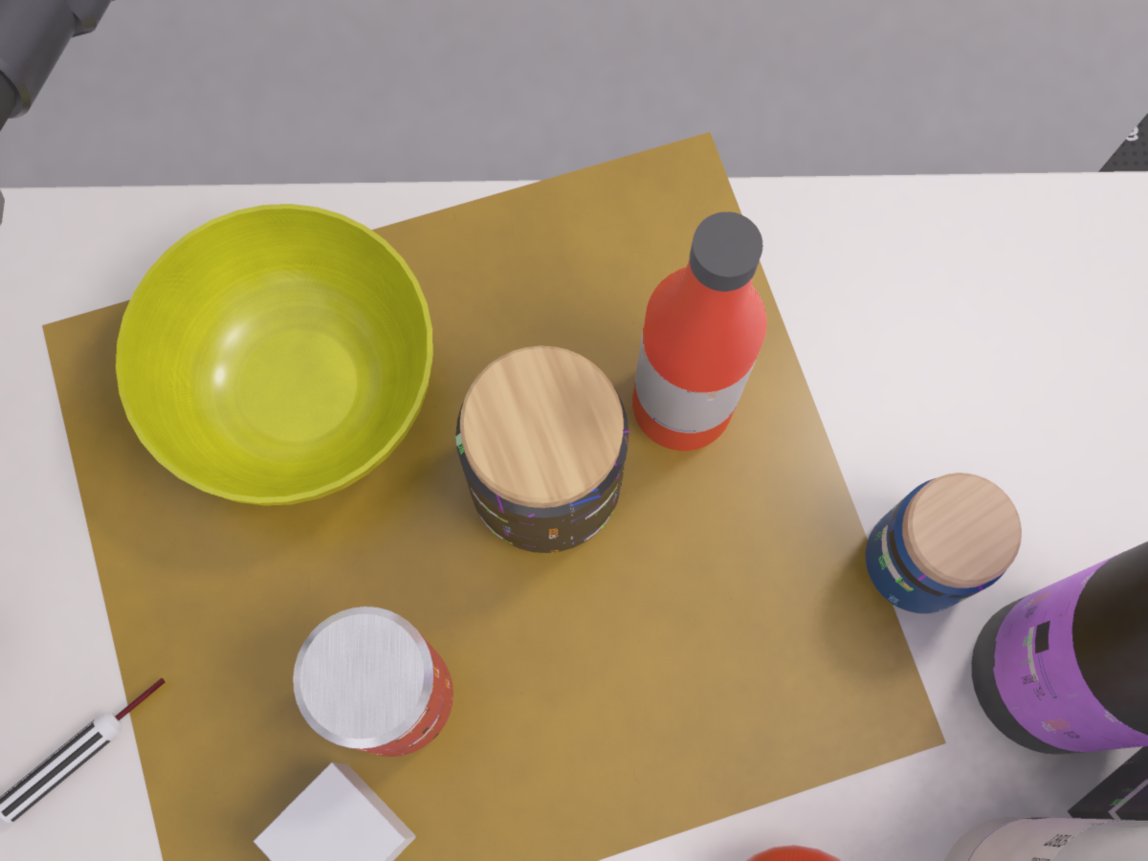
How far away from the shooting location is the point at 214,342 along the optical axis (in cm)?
78.1

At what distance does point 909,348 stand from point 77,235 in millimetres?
511

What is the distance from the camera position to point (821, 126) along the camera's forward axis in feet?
4.518

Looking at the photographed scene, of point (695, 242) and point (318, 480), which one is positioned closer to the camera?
point (695, 242)

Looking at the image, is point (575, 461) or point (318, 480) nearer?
point (575, 461)

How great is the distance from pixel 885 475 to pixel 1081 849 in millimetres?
271

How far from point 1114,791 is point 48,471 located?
2.024ft

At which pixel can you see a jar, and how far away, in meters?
(943, 542), 0.666 meters

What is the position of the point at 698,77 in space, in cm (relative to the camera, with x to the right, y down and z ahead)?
(12.0, -34.1, 127.8)

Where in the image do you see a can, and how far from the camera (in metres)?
(372, 683), 0.620 metres

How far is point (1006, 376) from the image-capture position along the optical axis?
0.791 metres

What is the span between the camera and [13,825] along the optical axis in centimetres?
72.0

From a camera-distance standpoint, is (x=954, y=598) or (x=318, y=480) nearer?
(x=954, y=598)

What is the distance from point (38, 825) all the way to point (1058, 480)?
0.605 meters

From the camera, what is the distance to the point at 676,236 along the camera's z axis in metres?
0.814

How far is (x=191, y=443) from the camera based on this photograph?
2.459ft

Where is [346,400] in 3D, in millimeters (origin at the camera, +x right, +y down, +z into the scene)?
(-134, -18, 781)

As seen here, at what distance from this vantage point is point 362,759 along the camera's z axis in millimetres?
729

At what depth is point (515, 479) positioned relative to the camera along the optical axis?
0.646m
